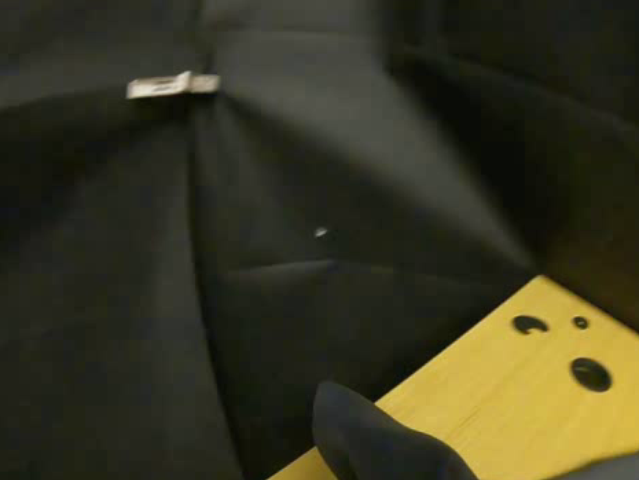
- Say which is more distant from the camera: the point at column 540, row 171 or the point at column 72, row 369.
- The point at column 72, row 369 is the more distant one.
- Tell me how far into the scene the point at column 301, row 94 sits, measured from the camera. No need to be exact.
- The camera is 535 millimetres from the point at column 301, row 94.
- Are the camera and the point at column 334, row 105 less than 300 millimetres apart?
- No.
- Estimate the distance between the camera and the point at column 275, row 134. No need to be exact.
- 555 millimetres.
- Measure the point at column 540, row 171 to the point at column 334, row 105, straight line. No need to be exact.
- About 269 millimetres, straight-line.
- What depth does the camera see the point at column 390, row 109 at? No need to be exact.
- The camera is 538 millimetres from the point at column 390, row 109.
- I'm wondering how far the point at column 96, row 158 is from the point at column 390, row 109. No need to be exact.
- About 369 millimetres, straight-line.
